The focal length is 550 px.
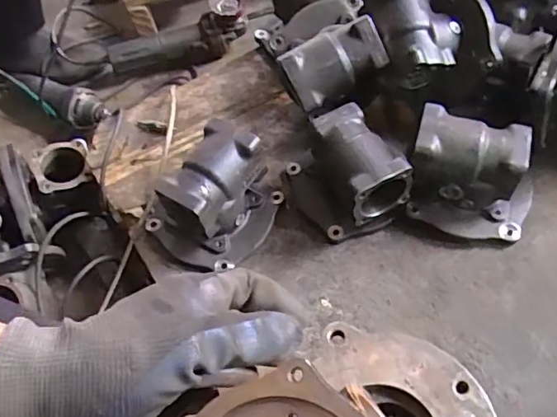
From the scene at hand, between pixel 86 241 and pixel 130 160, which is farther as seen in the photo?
pixel 86 241

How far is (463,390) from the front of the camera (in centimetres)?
43.5

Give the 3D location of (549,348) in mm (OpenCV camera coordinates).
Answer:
(297, 154, 593)

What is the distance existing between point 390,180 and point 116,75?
71.4cm

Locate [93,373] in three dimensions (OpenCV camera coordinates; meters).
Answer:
(-0.082, 0.073, 0.247)

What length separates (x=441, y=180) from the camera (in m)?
0.650

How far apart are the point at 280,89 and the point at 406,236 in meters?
0.319

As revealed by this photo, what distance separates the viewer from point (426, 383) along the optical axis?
440 mm

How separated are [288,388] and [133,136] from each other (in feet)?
1.854

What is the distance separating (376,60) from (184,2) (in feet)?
2.247

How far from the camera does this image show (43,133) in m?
1.117

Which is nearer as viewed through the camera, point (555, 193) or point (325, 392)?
point (325, 392)

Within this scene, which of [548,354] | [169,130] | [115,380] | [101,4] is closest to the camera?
[115,380]

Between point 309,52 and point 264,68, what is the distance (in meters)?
0.183

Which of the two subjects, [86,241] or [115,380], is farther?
[86,241]

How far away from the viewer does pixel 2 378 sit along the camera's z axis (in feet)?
0.794

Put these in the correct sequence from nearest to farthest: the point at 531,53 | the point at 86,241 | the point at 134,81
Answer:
the point at 531,53, the point at 86,241, the point at 134,81

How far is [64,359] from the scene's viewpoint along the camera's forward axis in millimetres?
250

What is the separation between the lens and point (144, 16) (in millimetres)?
1064

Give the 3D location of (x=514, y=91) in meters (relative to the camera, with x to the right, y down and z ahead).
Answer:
(0.327, -0.163, 0.751)

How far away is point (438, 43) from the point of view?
686 millimetres

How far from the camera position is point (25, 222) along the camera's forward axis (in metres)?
0.749

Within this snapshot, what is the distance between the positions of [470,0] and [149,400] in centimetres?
62.5
